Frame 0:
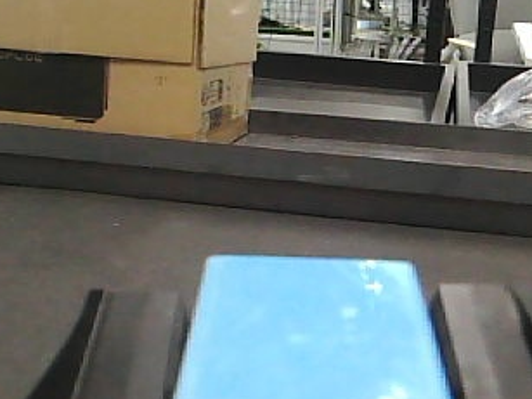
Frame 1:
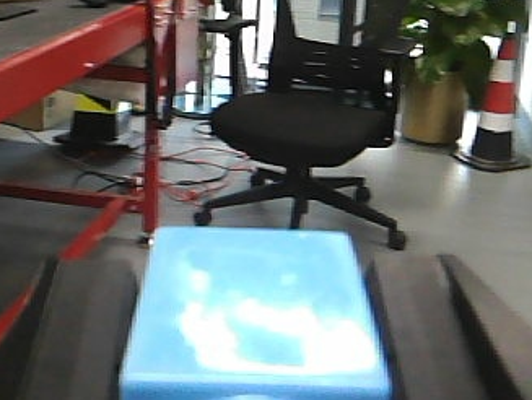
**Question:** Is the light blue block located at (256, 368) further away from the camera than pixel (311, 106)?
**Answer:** no

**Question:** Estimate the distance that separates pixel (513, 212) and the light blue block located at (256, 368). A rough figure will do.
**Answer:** about 279 centimeters

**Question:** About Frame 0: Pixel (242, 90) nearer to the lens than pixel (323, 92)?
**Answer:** yes

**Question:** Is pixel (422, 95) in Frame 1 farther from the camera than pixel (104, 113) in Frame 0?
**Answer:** yes

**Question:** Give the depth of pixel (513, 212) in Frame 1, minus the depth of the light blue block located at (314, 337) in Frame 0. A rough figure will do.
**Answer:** 266 centimeters

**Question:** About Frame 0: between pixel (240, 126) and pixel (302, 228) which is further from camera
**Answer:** pixel (240, 126)

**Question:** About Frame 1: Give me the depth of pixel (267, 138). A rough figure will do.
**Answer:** about 228 centimeters

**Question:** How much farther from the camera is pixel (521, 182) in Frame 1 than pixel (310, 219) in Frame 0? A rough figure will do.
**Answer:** 204 centimeters

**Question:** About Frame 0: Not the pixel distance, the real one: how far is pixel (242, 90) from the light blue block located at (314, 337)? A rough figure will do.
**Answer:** about 101 centimeters

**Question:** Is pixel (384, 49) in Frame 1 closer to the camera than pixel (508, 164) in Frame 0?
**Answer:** no

